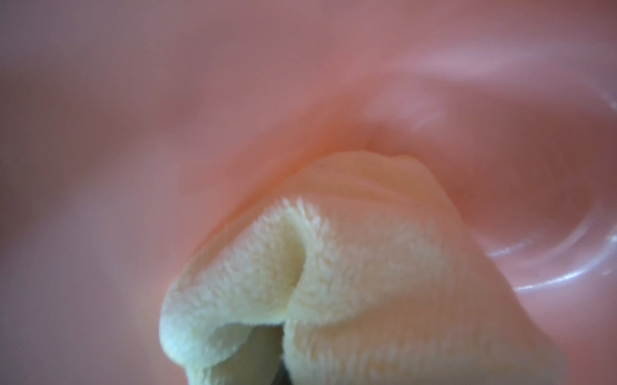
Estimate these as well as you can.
<question>Depth reading at the spot at pixel x=168, y=323, in centimeters?</question>
<answer>About 6.8 centimeters from the camera.</answer>
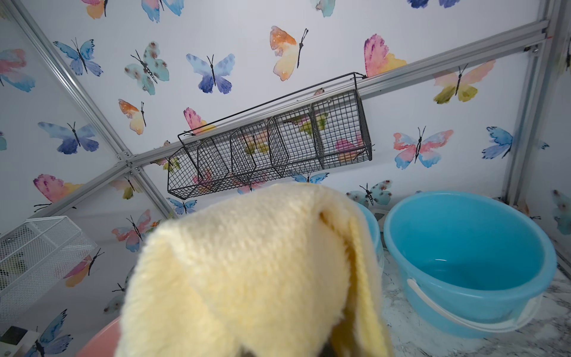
<question>Depth reading at the spot at pixel x=229, y=33, in centimeters?</question>
<answer>About 50.1 centimeters from the camera.</answer>
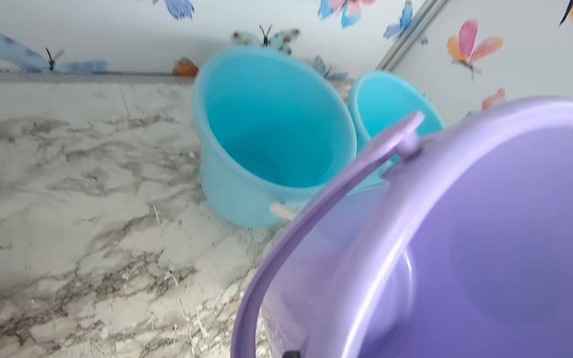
<question>Depth reading at the spot at pixel x=151, y=98, in centimeters?</question>
<answer>About 51.4 centimeters from the camera.</answer>
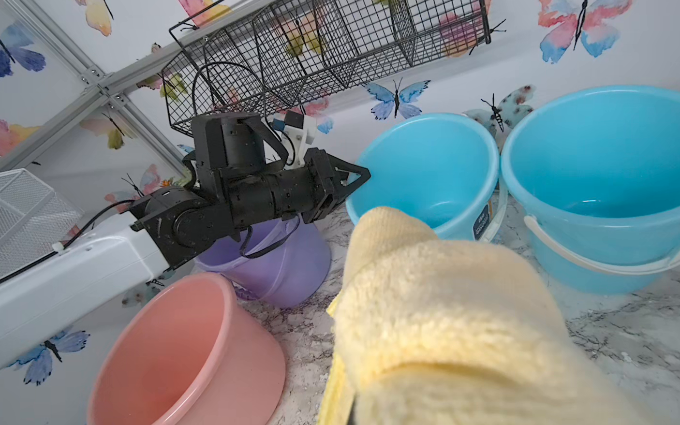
<question>Depth reading at the spot at pixel x=669, y=175, in centimeters?</question>
<answer>About 34.7 centimeters from the camera.</answer>
